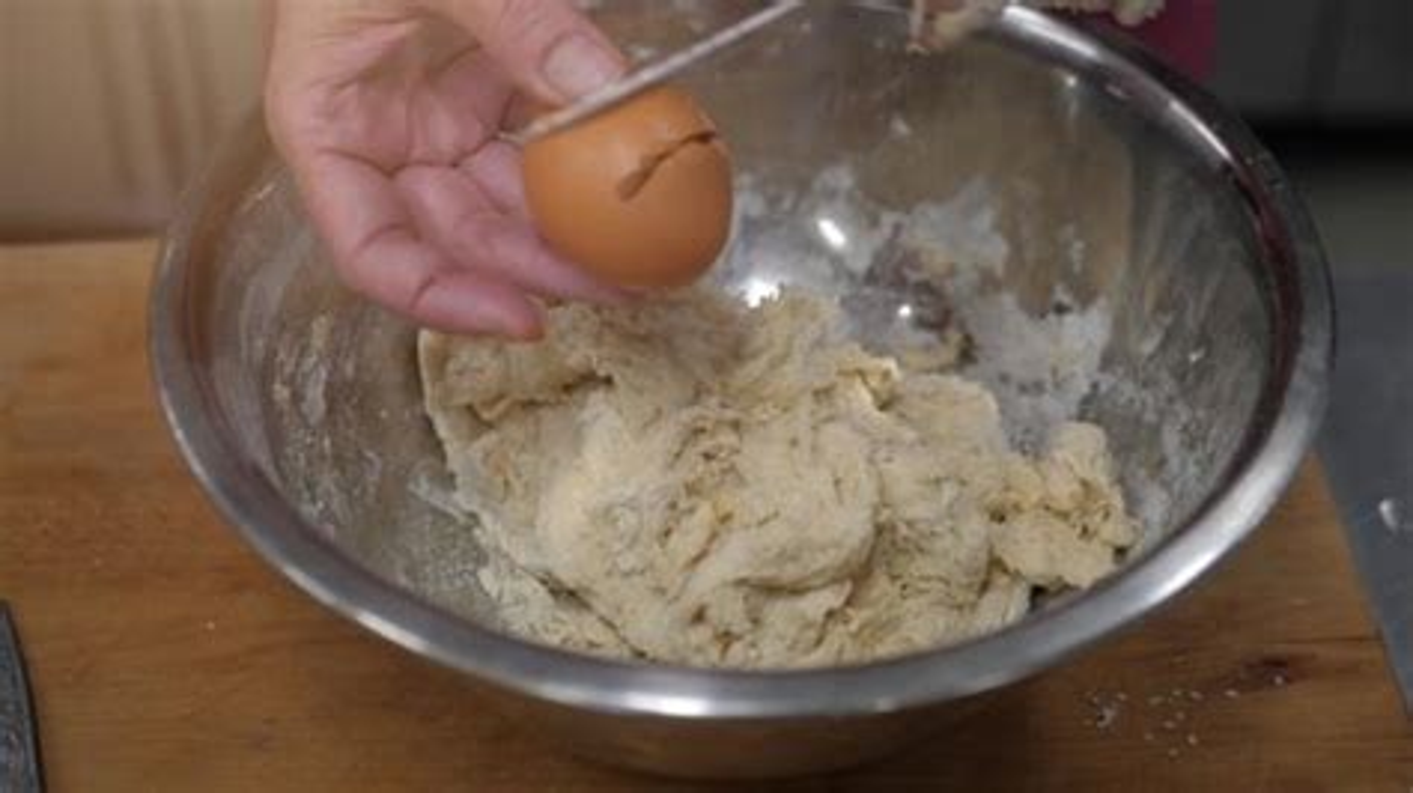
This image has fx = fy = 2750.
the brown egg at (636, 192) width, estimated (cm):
4.4
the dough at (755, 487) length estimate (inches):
6.8
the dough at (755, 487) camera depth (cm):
67.5
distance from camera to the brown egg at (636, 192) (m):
0.631
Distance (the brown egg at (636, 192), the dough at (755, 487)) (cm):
8.6
